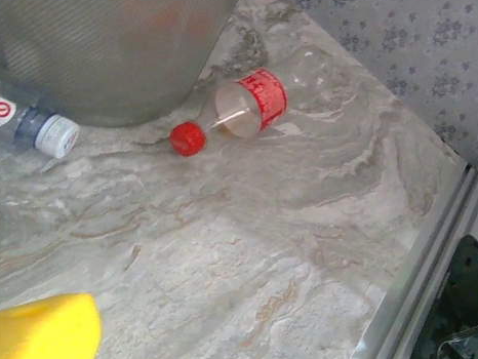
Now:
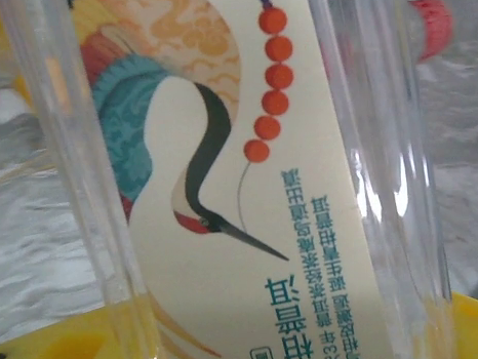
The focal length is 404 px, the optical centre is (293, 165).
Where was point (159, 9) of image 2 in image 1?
out of view
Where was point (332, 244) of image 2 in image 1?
out of view
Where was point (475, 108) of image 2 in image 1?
[349, 144]
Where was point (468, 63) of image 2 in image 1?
[333, 109]
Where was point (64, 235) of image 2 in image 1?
out of view
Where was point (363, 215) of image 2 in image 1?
out of view
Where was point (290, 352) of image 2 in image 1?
out of view
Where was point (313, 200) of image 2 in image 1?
out of view
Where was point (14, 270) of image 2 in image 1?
out of view
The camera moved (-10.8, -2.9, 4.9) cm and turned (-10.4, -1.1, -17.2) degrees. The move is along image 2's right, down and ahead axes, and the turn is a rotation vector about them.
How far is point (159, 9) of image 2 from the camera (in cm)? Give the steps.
In image 1: out of view, so can't triangulate
Estimated depth ~ 5.3 cm
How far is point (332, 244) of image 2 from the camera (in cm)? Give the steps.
In image 1: out of view, so can't triangulate
Estimated depth ~ 5.7 cm
